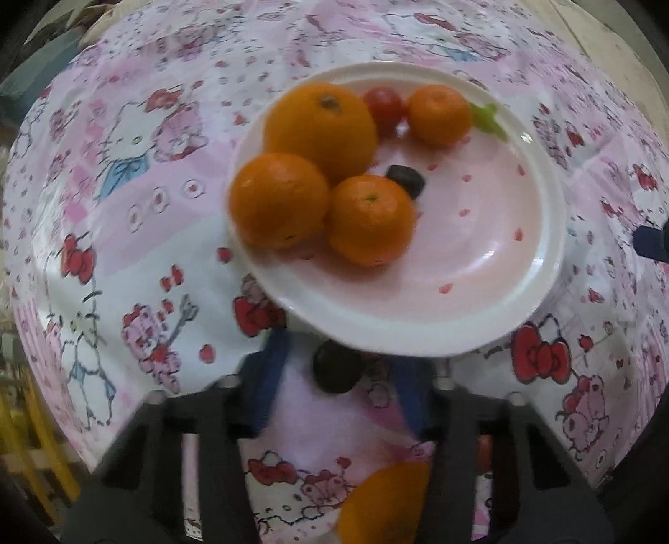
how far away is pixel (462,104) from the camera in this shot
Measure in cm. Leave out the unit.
12.4
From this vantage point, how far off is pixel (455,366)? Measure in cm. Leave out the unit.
11.4
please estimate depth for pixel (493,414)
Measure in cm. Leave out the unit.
6.0
